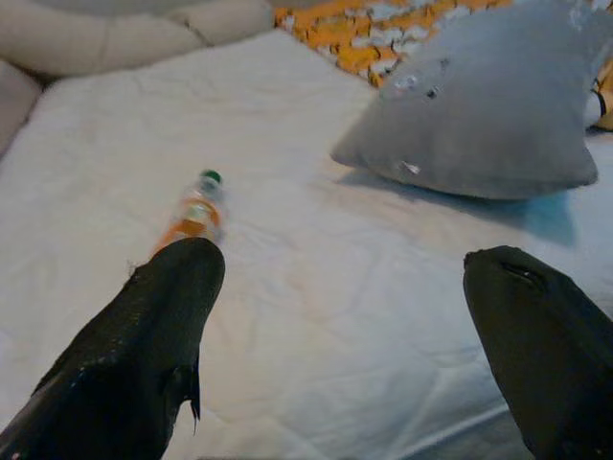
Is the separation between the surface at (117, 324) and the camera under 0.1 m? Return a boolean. true
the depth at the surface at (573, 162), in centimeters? about 33.7 cm
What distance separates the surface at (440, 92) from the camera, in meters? about 0.406 m
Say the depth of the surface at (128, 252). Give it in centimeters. about 46.5 cm
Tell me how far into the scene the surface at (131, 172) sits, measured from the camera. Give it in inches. about 24.2 in
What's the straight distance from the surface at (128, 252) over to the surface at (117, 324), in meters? about 0.441 m
